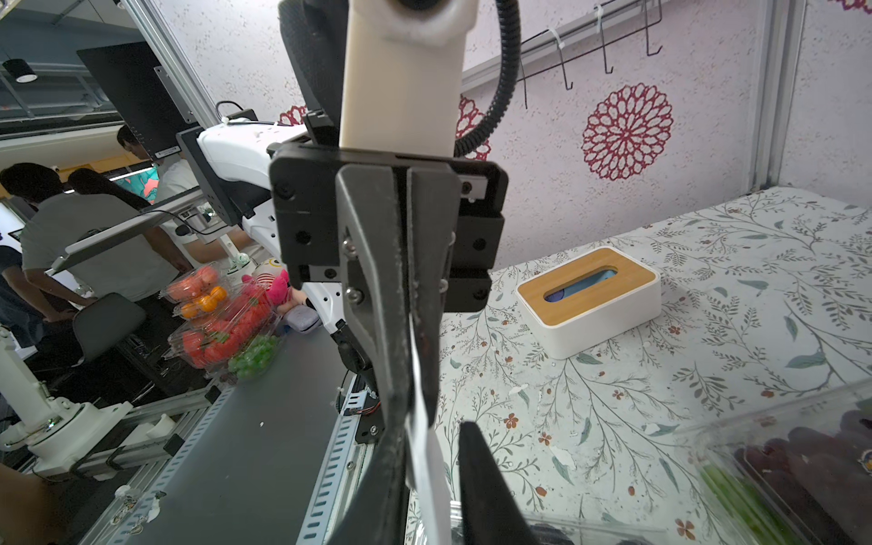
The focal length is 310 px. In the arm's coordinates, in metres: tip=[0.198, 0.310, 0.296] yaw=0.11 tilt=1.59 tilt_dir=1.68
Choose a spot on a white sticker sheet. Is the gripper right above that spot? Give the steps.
White sticker sheet: at (426, 453)
Spot straight below the gripper: (434, 440)
Offset right in the image ≈ 0.003 m
Offset up in the image ≈ -0.013 m
Image right, in the arm's axes = (cos(yaw), sin(yaw)) = (cos(0.11), sin(0.11)) = (0.994, 0.110)
Image up, in the arm's axes = (-sin(yaw), cos(yaw)) = (-0.110, 0.994)
Move = offset right × image right + offset up × image up = 0.003 × (0.994, 0.110) + (-0.013) × (-0.110, 0.994) = (0.004, -0.013) m
New position = tip + move = (0.198, 0.310) + (0.004, -0.013) = (0.202, 0.297) m
Length of the move = √(0.004² + (-0.013)²) = 0.014 m
Lined up (within 0.02 m)? 0.014 < 0.02, so yes
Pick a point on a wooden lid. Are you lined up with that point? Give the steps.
Wooden lid: at (589, 292)
Spot straight below the gripper: (434, 440)
Offset right in the image ≈ 0.167 m
Offset up in the image ≈ 0.329 m
Image right, in the arm's axes = (cos(yaw), sin(yaw)) = (cos(0.11), sin(0.11)) = (0.994, 0.110)
Image up, in the arm's axes = (-sin(yaw), cos(yaw)) = (-0.110, 0.994)
Move = offset right × image right + offset up × image up = 0.167 × (0.994, 0.110) + 0.329 × (-0.110, 0.994) = (0.130, 0.345) m
New position = tip + move = (0.198, 0.310) + (0.130, 0.345) = (0.328, 0.655) m
Length of the move = √(0.130² + 0.345²) = 0.369 m
Lined up (within 0.02 m)? 0.369 ≥ 0.02, so no
